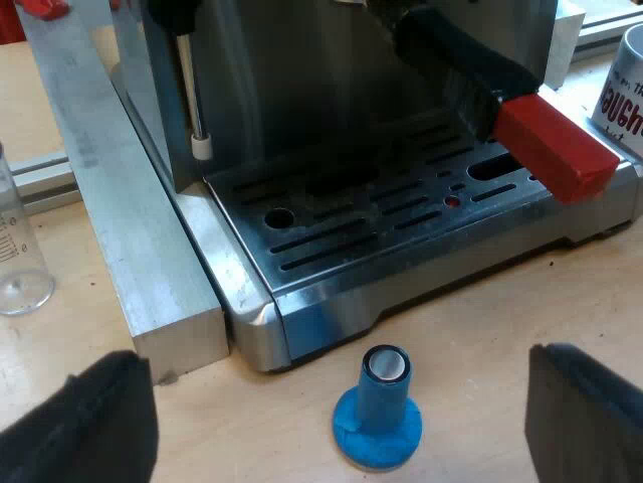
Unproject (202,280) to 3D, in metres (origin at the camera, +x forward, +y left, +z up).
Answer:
(0.353, 0.074, -0.014)

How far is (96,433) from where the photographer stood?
9.4cm

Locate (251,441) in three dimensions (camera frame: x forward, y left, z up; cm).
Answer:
(34.1, 4.3, -10.3)

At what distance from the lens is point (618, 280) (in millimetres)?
432

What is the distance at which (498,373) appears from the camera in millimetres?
376

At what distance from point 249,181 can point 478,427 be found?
0.21 meters

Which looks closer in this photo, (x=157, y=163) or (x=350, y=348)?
(x=350, y=348)

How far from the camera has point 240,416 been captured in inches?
13.80

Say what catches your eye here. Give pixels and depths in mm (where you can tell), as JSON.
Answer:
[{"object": "drip tray", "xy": [402, 216], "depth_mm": 388}, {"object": "mug", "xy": [625, 96], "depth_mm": 486}, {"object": "steam wand", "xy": [193, 101], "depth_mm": 361}, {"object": "aluminium bar", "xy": [121, 231], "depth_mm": 381}, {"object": "measuring glass", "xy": [15, 257]}, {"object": "blue tamper", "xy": [380, 413], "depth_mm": 308}]

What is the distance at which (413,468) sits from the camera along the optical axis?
33.3cm

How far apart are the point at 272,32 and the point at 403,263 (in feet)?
0.51

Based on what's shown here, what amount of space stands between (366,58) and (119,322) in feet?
0.77

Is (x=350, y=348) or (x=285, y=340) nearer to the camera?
(x=285, y=340)

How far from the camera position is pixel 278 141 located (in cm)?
41.6

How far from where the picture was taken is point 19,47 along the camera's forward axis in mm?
628

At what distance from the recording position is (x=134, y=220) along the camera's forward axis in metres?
0.39

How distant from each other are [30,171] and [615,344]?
43.0 centimetres

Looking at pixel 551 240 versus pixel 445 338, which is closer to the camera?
pixel 445 338
